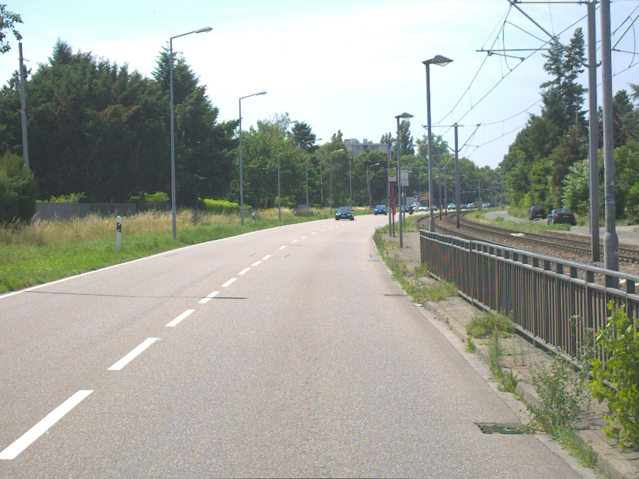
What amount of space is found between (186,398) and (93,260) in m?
22.0

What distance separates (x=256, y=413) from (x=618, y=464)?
307 centimetres

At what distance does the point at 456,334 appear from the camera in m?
15.7

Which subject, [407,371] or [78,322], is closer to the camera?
[407,371]

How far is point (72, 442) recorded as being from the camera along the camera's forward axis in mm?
8742

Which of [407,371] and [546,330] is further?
[546,330]

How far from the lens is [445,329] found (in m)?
16.4

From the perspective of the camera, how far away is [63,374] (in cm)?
1200

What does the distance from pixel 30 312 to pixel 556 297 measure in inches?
328

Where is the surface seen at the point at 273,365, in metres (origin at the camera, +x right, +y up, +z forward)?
(-0.43, -1.17, 12.83)

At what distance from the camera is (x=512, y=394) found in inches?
436

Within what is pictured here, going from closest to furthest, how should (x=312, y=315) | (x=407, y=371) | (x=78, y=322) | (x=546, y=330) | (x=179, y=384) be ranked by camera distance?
1. (x=179, y=384)
2. (x=407, y=371)
3. (x=546, y=330)
4. (x=78, y=322)
5. (x=312, y=315)

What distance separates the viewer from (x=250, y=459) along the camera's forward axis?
821 cm

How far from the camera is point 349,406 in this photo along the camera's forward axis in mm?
10332

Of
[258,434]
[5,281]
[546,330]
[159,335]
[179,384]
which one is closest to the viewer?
[258,434]

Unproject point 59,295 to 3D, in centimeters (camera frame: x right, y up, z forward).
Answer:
(-417, -90, 2197)

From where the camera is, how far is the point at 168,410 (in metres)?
10.0

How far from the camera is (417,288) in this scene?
24411 millimetres

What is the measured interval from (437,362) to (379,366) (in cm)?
68

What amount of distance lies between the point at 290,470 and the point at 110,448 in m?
1.23

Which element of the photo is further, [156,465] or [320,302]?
[320,302]

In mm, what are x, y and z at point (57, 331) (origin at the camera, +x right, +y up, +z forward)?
(-3022, -1053, 15752)

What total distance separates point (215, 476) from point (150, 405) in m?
2.79
